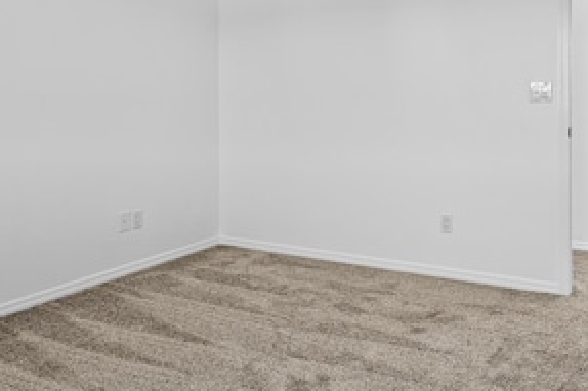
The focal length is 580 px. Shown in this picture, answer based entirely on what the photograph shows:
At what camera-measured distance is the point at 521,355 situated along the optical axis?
2.55m

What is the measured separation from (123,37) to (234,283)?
1730 mm

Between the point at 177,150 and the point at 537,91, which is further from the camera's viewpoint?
the point at 177,150

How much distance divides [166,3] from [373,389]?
3.00 m

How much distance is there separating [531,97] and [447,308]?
1319mm

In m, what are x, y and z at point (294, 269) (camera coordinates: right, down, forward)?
(0.03, 0.48, 4.04)

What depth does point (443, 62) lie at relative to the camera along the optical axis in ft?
11.6

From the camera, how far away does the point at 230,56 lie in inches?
178

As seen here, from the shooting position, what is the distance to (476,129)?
348 cm

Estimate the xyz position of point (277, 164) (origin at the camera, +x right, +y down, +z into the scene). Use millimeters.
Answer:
(-98, -247, 4398)

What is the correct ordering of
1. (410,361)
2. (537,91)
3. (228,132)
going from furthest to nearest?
(228,132) > (537,91) > (410,361)

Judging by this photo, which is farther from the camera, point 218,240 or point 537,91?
point 218,240

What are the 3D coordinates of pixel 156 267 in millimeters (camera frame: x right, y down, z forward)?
(-896, 459, 4231)

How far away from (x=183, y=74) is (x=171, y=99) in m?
0.22

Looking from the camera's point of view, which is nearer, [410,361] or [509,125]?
[410,361]

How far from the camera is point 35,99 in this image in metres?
3.46

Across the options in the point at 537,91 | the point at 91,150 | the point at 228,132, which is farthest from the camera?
the point at 228,132

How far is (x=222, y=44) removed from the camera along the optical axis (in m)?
4.54

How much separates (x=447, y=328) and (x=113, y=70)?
2.58 metres

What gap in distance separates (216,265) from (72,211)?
3.25 feet

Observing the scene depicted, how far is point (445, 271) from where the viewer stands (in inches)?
146

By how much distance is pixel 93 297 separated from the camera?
3.67 m

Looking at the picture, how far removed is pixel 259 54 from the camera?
4368mm
